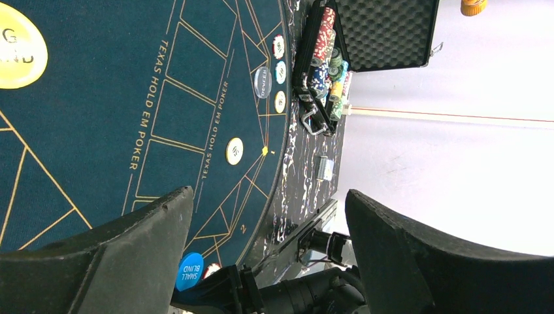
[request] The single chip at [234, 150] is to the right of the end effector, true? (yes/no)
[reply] No
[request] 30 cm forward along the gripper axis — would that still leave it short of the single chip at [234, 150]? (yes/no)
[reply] No
